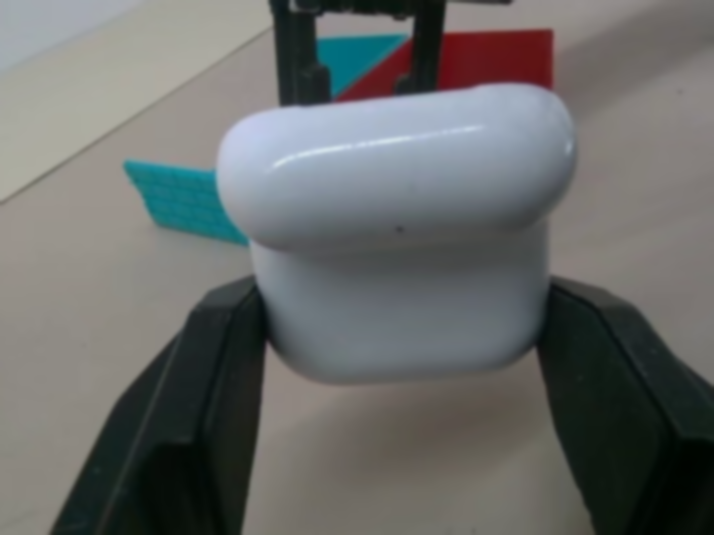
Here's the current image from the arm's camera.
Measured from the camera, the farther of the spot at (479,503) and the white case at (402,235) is the spot at (479,503).
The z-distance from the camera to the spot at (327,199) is 70 mm.
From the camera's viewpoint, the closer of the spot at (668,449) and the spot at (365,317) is the spot at (668,449).
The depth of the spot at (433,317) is 86 mm.
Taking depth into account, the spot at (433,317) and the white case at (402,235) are 19 mm apart.
